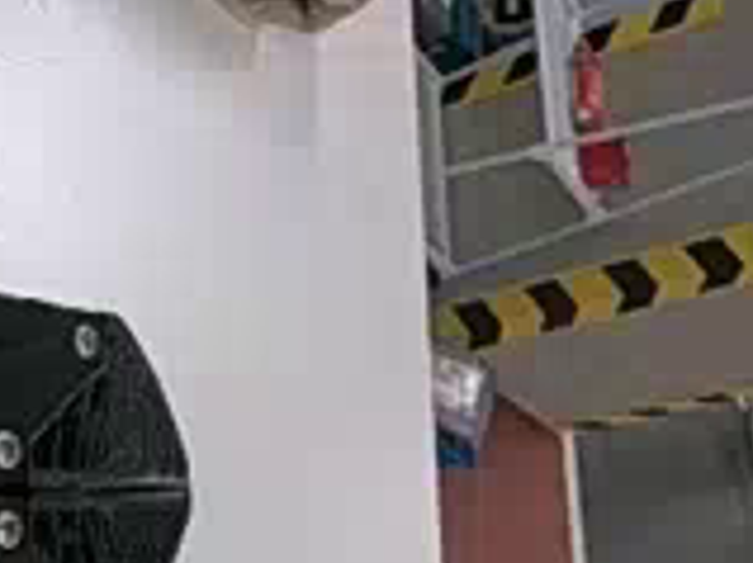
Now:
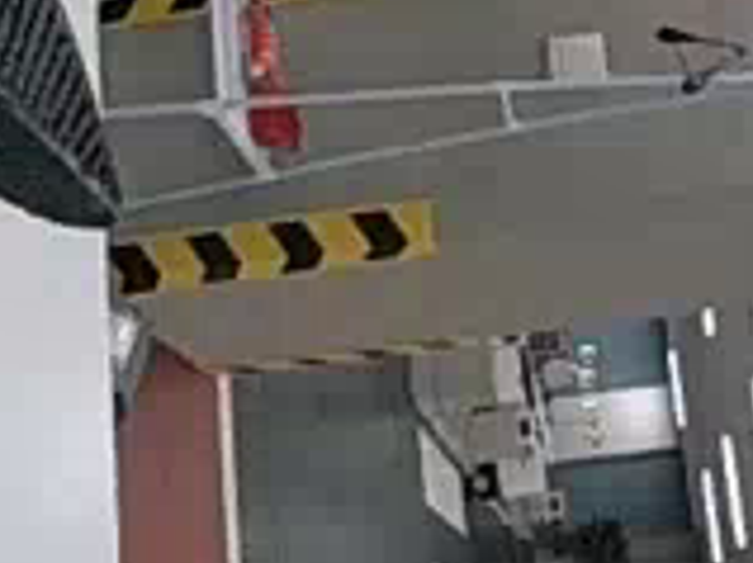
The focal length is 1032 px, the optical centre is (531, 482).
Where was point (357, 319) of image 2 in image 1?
[695, 358]
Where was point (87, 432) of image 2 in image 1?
[398, 296]
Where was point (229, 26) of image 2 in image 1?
[557, 74]
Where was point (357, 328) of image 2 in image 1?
[696, 370]
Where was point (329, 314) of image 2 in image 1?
[666, 355]
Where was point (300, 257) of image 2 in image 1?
[636, 294]
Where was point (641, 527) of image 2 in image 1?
out of view
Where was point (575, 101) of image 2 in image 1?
out of view
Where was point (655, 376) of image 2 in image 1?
out of view
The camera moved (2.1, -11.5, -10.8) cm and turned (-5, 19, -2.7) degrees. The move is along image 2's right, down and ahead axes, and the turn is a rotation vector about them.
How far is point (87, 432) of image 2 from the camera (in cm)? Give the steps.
In image 1: (398, 296)
Lens distortion: small
With the camera's turn undone = (398, 296) rotated by (5, -19, 2.7) degrees = (25, 160)
Shift in y = 160 − 432 = -272 px
Pixels from centre = 160 − 482 = -322 px
Depth = (focal length × move down − pixels from centre × move ahead) ÷ shift = (1032 × (-11.5) − (-322) × (-10.8)) ÷ (-272) = (-11868 − 3477.6) ÷ (-272) = -15345.6 ÷ (-272) = 56.4 cm
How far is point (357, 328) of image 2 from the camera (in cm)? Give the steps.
In image 1: (696, 370)
Lens distortion: small
With the camera's turn undone = (696, 370) rotated by (5, -19, 2.7) degrees = (358, 277)
Shift in y = 277 − 328 = -51 px
Pixels from centre = 277 − 482 = -205 px
Depth = (focal length × move down − pixels from centre × move ahead) ÷ shift = (1032 × (-11.5) − (-205) × (-10.8)) ÷ (-51) = (-11868 − 2214) ÷ (-51) = -14082 ÷ (-51) = 276.1 cm
